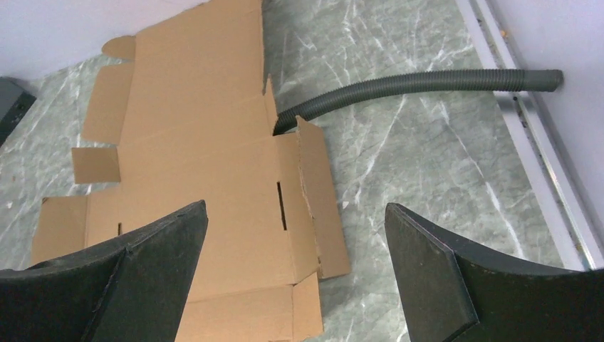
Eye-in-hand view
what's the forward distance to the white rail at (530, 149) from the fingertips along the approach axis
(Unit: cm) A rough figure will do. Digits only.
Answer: 15
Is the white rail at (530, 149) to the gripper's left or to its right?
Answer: right
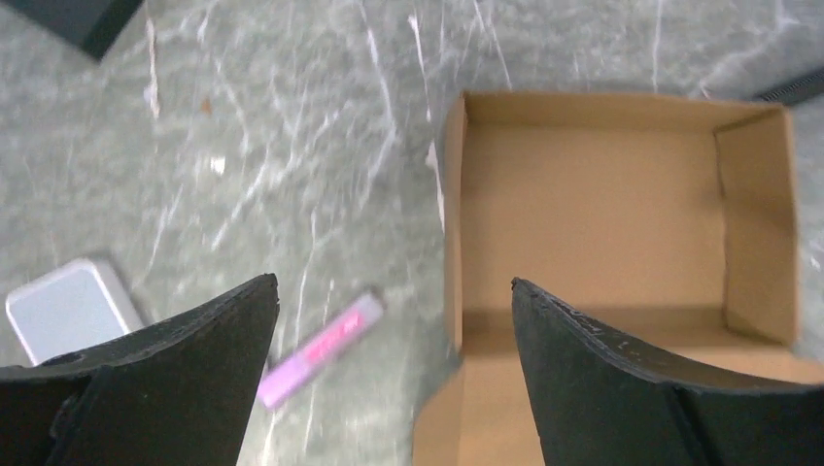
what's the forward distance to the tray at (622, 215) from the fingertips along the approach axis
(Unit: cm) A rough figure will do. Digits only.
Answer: 17
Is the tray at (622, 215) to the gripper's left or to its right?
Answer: right
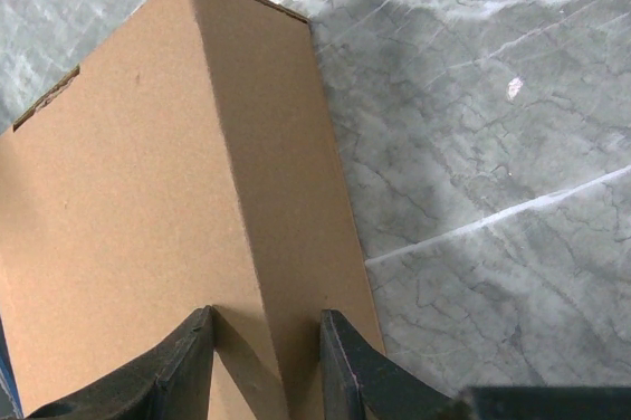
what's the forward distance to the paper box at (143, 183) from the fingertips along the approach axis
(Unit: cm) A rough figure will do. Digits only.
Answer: 4
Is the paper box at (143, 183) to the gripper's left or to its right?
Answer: left
